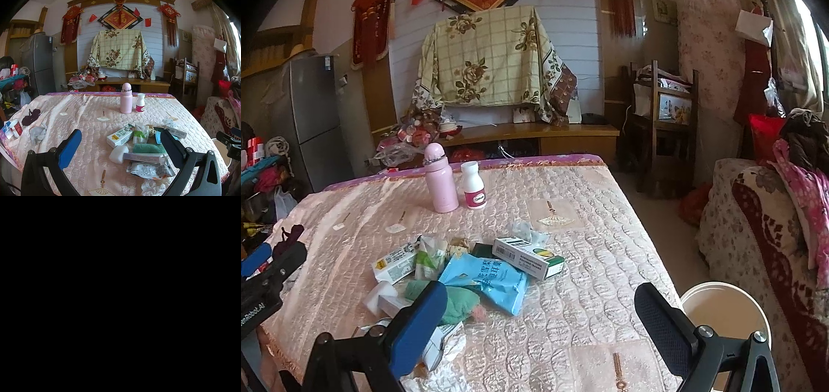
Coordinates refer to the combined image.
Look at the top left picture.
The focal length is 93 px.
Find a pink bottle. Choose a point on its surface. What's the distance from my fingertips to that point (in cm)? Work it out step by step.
Where the fingertips would meet: pixel (120, 127), depth ≈ 13.1 cm
Pink bottle: pixel (126, 99), depth ≈ 48.4 cm
Ahead = object depth - fingertip depth = 48.4 - 13.1 = 35.3 cm
Right of the fingertips ≈ 3.1 cm
Down from the fingertips ≈ -5.9 cm
Straight-line distance = √(ahead² + right² + down²) = √(35.3² + 3.1² + (-5.9)²) = 35.9 cm
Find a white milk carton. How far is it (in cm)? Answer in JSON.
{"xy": [120, 135], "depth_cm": 31.8}
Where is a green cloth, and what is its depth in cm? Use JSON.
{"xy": [148, 148], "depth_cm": 25.5}
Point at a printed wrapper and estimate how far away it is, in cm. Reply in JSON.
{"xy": [150, 169], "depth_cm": 18.9}
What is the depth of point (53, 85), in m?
1.564
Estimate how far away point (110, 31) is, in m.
1.270
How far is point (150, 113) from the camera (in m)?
0.523
